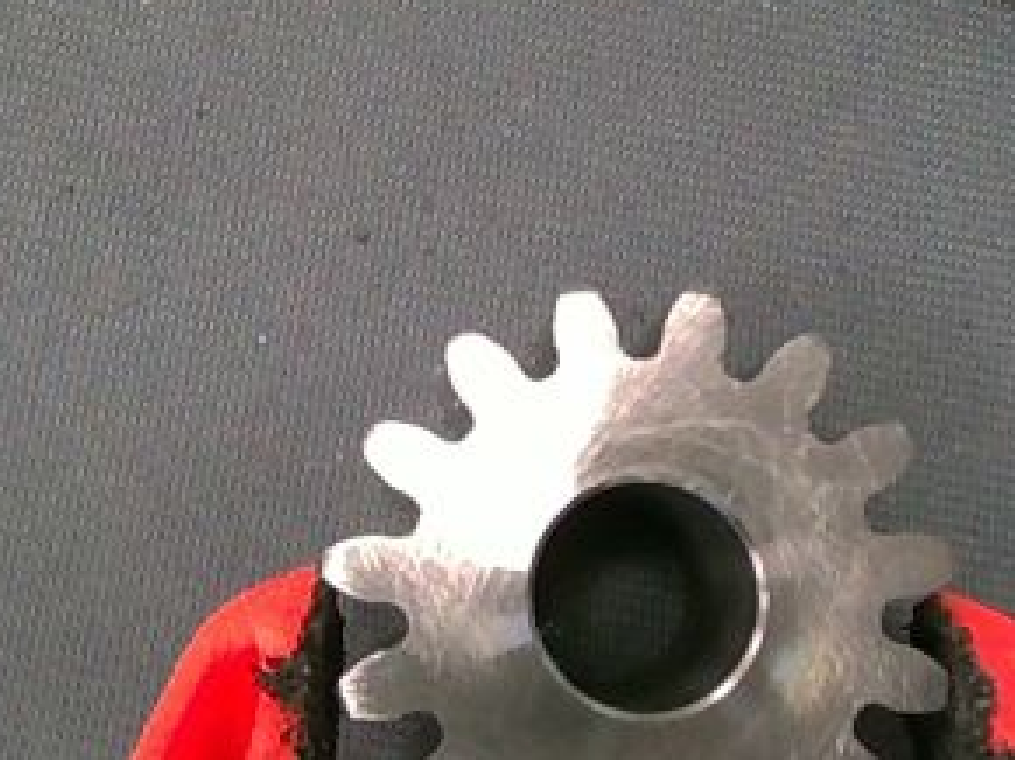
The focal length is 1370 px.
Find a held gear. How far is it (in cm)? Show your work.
Pixel: (442, 597)
Edge pixels: (355, 713), (872, 530)
Apparent span = sqrt((872 - 355)^2 + (713 - 530)^2) = 548 px
True span ≈ 3.8 cm
Depth = focal length * true span / apparent span = 1370 * 3.8 / 548 = 9.5 cm
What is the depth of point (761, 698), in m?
0.091
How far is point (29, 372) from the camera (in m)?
0.111
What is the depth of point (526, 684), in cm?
9.1
